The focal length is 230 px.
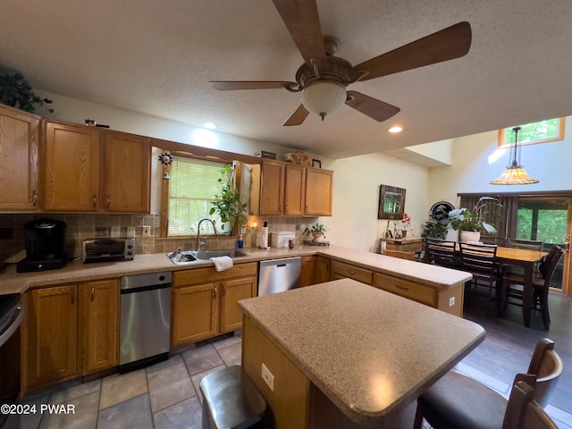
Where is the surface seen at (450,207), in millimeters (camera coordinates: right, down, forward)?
(4121, -168, 5754)

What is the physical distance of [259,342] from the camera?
115 cm

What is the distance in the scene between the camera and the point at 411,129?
8.33ft

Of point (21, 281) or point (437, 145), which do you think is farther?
point (437, 145)

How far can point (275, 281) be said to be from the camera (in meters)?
2.81

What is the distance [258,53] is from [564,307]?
18.9 feet

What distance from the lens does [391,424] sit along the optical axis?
3.63 feet

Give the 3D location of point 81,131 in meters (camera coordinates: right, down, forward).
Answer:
(-1.75, -0.71, 1.96)

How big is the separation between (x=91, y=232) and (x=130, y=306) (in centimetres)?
88

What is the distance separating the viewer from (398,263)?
2566mm

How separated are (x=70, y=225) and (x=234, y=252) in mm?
1629

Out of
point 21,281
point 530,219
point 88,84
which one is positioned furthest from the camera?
point 530,219

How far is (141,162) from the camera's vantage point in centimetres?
223

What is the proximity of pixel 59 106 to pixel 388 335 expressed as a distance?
3160mm

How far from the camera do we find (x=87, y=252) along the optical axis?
2021 millimetres

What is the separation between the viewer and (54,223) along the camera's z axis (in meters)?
1.89

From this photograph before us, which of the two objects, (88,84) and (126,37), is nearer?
(126,37)

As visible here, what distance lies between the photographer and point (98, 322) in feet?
6.06

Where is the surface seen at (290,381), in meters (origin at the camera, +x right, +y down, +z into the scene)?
(0.02, 0.67, 0.92)

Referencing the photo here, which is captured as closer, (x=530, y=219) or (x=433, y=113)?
(x=433, y=113)

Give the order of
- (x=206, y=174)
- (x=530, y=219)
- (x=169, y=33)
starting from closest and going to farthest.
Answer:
(x=169, y=33)
(x=206, y=174)
(x=530, y=219)

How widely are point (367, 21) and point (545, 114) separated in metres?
2.05

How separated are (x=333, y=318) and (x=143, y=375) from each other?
1.88 m
